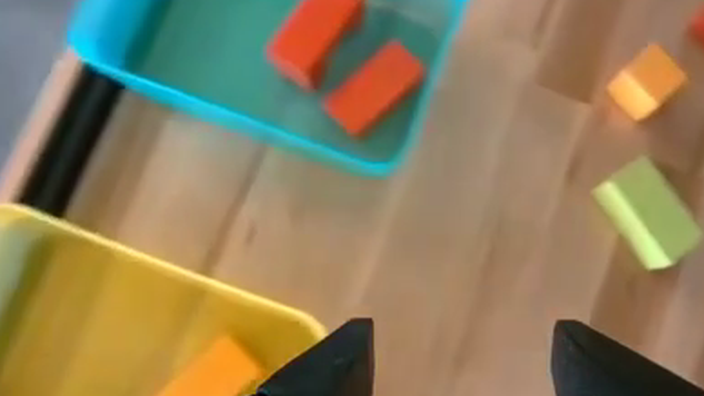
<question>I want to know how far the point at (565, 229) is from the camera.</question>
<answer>Roughly 35.1 cm.</answer>
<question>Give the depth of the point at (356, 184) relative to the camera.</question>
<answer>Roughly 36.5 cm.</answer>
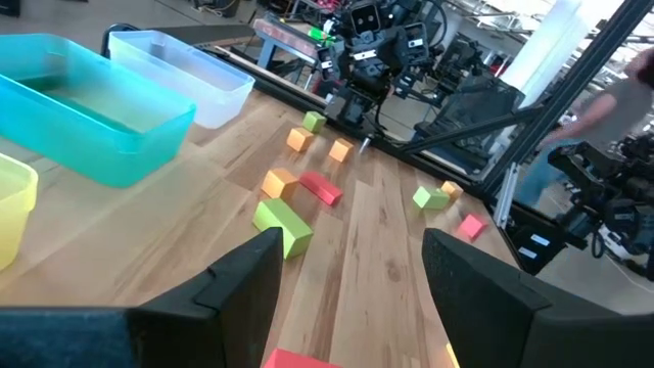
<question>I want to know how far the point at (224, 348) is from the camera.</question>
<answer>Roughly 5.8 cm.</answer>
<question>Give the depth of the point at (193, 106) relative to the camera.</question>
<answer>Roughly 37.5 cm.</answer>
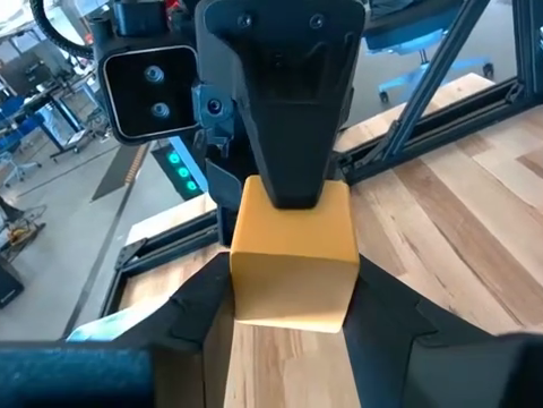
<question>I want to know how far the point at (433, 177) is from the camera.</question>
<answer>Roughly 52.6 cm.</answer>
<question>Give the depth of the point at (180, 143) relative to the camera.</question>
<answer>Roughly 171.2 cm.</answer>
